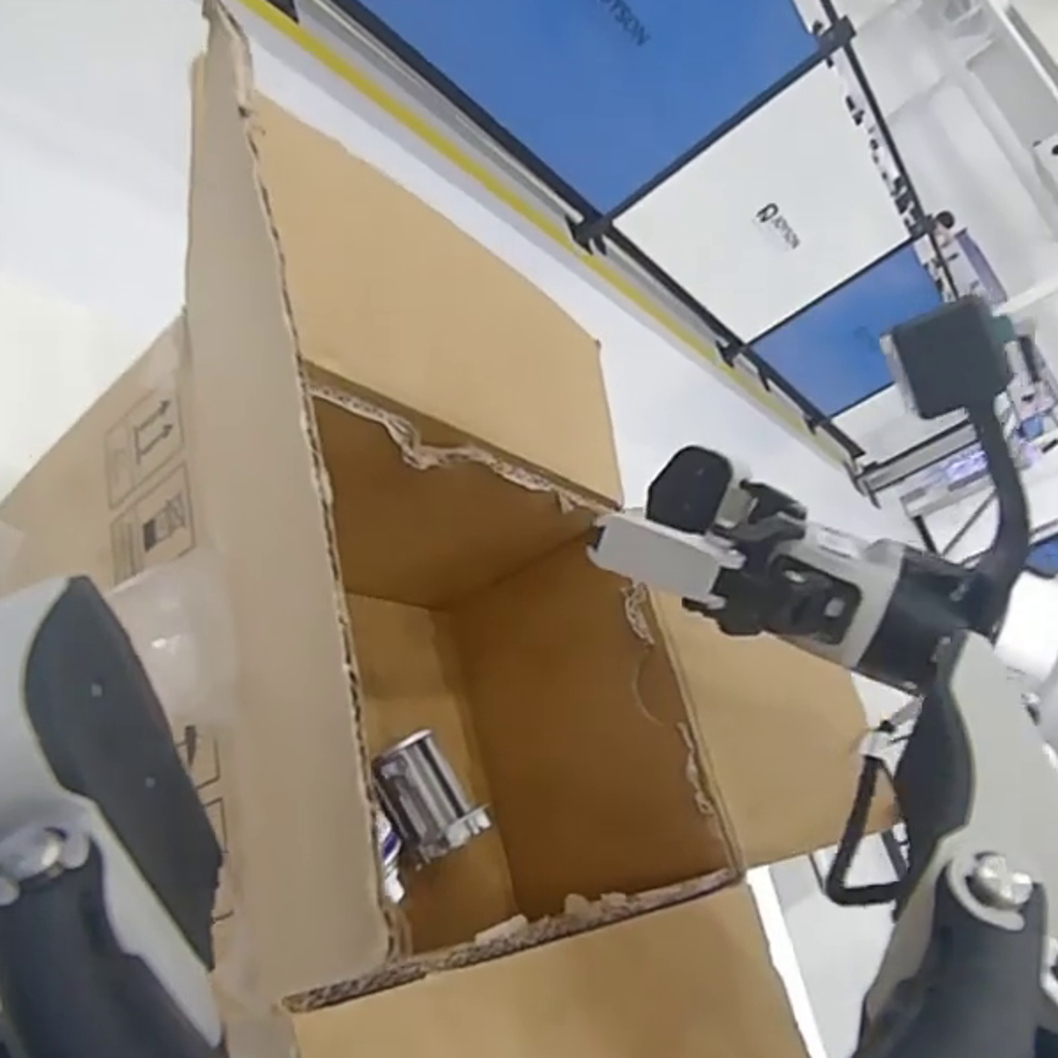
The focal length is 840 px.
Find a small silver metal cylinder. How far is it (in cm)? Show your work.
Position in the image: (421, 795)
Endpoints: (393, 748), (455, 851)
Size in the image = √((455 - 393)² + (851 - 748)²) = 120 px
Physical size ≈ 6.6 cm
Distance = focal length × physical size / size in the image = 840 × 6.6 / 120 = 46.2 cm
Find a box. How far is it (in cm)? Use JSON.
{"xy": [366, 421], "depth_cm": 37.8}
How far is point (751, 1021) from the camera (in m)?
0.39
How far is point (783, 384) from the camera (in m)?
4.36
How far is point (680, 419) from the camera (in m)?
3.27
